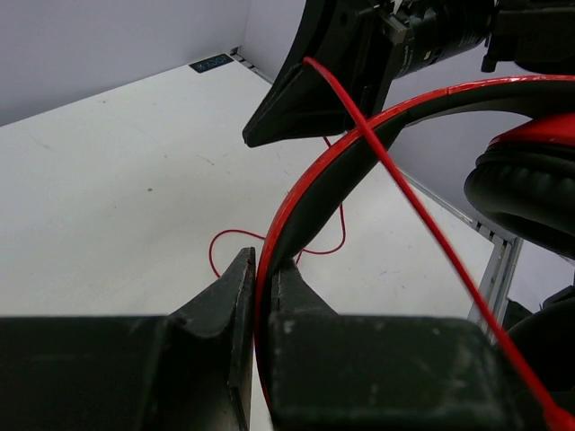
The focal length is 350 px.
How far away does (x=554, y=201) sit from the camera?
115 millimetres

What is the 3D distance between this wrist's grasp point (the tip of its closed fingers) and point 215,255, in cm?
34.5

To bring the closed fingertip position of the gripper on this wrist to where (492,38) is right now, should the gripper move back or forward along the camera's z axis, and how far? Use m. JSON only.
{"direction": "forward", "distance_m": 0.090}

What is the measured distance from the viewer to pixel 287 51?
78.6cm

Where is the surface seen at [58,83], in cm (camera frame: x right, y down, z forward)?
(-34.6, -21.1, 54.4)

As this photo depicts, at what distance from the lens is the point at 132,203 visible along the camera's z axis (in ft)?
1.616

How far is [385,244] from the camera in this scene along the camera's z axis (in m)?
0.584

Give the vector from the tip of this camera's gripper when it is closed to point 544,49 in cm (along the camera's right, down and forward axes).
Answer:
(17.9, -12.8, 8.0)

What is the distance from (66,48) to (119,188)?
22.7 centimetres

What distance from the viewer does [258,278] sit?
0.384 ft

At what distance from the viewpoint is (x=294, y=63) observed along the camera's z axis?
251 mm

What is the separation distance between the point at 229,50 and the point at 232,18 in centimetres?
7.6

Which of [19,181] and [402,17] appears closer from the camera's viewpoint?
[402,17]

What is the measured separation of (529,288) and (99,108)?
80.1 cm

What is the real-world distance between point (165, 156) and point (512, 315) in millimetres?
612

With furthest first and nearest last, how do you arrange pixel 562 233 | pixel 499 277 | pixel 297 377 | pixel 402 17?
pixel 499 277 → pixel 402 17 → pixel 562 233 → pixel 297 377

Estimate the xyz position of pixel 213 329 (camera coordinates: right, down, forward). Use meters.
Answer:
(-0.013, 0.021, 0.066)

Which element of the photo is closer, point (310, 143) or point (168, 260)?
point (168, 260)

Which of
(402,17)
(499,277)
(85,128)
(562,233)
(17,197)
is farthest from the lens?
(499,277)

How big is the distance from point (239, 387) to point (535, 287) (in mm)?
714

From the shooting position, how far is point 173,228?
48.8 centimetres

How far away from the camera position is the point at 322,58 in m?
0.235

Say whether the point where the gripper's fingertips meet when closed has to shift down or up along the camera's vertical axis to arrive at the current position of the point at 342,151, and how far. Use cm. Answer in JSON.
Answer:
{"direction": "up", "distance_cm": 4.0}

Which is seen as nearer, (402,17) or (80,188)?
(402,17)

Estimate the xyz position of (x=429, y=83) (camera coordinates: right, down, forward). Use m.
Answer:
(0.275, -0.252, 0.648)

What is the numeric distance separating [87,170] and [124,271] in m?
0.175

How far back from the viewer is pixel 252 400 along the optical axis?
0.389m
